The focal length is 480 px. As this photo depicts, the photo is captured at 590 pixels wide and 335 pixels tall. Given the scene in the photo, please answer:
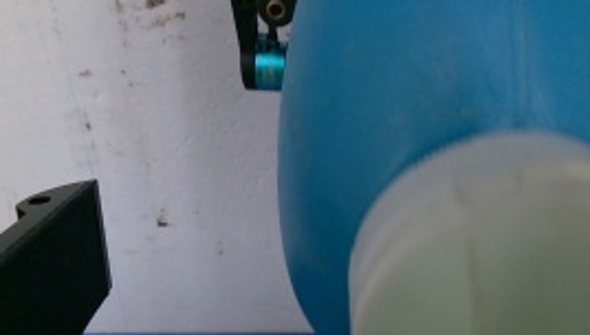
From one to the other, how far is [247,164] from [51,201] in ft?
0.65

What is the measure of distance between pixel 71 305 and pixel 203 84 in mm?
202

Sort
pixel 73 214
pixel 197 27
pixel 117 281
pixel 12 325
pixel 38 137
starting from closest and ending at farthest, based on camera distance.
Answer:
pixel 12 325 < pixel 73 214 < pixel 197 27 < pixel 38 137 < pixel 117 281

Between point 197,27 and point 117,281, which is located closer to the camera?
point 197,27

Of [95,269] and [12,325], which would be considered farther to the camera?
[95,269]

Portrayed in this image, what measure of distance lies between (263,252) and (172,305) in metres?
0.08

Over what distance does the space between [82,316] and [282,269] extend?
22.2 cm

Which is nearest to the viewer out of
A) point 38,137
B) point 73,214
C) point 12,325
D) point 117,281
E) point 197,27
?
point 12,325

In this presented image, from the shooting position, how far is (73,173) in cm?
30.3

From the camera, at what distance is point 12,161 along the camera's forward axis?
303 mm

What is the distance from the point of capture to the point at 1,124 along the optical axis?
0.971 feet

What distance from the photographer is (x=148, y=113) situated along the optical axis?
290mm

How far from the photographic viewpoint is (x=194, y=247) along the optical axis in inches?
12.38

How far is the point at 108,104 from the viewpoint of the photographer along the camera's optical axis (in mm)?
289

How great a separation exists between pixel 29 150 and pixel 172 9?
0.13 meters

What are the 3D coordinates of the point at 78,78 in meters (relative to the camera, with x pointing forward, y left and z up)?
(0.285, 0.130, 0.053)

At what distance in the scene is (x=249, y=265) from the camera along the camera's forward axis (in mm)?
316

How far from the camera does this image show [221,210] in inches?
12.04

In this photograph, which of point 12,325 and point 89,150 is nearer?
point 12,325

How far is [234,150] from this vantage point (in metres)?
0.29

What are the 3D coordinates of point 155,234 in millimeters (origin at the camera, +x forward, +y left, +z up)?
(313, 92, -45)

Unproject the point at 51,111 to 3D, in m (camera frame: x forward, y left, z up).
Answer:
(0.292, 0.149, 0.034)
